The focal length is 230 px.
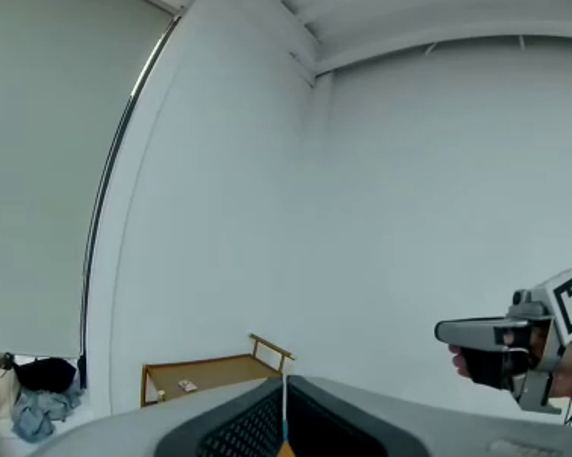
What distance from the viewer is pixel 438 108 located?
3.687ft

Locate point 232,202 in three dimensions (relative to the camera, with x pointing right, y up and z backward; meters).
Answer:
(-0.301, 0.153, -1.271)

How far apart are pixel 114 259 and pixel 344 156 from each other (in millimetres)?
1442

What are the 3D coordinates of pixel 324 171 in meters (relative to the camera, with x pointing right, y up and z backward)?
(0.269, 0.404, -1.593)

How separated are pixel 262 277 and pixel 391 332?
0.83 metres

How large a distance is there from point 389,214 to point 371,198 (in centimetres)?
15.1

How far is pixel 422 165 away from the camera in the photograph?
112.7 cm

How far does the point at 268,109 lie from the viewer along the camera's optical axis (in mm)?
1440

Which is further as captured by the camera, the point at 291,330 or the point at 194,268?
the point at 291,330

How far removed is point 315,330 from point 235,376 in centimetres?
57.2

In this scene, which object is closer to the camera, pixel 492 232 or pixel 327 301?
pixel 492 232

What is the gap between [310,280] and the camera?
1448 mm

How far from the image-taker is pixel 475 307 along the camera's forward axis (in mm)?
791

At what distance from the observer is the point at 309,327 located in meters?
1.36

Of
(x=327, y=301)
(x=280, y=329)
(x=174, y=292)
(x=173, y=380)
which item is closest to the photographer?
(x=173, y=380)

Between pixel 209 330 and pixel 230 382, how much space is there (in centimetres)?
33.5

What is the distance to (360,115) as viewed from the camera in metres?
1.49

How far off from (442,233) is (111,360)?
168.1 centimetres

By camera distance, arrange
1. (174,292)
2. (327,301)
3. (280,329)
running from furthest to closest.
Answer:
(280,329)
(327,301)
(174,292)

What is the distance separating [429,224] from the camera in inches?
40.93

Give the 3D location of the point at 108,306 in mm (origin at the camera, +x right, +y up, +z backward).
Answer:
(-773, -312, -797)

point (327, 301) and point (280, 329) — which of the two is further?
point (280, 329)

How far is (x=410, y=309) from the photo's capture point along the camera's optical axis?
98.9 centimetres
